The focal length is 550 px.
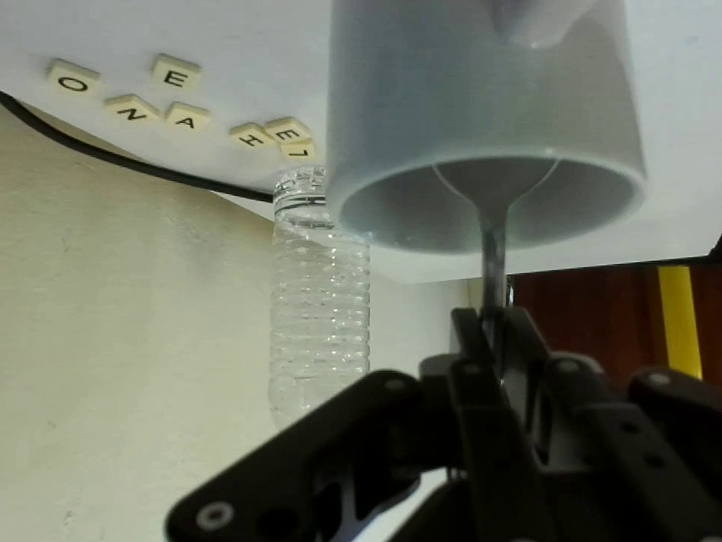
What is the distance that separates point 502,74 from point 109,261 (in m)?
0.37

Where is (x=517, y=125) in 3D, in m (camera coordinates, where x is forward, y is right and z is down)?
(0.112, 0.032, -0.030)

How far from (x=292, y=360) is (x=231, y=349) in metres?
0.21

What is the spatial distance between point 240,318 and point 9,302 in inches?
8.59

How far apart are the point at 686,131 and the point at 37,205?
1.305ft

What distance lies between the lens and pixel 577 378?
11.9 centimetres

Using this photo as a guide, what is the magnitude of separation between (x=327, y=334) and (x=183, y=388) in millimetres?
194

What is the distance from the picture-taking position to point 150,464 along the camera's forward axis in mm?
429

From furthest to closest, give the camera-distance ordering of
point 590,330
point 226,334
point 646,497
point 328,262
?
point 590,330, point 226,334, point 328,262, point 646,497

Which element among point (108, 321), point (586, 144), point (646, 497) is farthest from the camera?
point (108, 321)

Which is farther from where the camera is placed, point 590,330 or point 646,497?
point 590,330

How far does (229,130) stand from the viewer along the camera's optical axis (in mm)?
315

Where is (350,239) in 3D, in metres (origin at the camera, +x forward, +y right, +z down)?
(0.357, -0.006, -0.020)

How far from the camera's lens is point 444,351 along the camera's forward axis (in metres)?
1.10

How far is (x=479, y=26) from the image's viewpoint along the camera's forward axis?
11.7cm

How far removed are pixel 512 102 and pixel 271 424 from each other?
50.9 centimetres

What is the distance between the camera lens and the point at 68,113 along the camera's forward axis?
0.985ft

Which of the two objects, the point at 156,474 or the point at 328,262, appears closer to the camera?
the point at 328,262

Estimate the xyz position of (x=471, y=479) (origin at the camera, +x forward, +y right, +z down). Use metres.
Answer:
(0.082, 0.017, 0.032)

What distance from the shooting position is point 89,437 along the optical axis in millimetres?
385

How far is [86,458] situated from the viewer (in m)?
0.38

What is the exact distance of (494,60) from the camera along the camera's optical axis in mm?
115

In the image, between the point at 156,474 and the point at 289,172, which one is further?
the point at 156,474
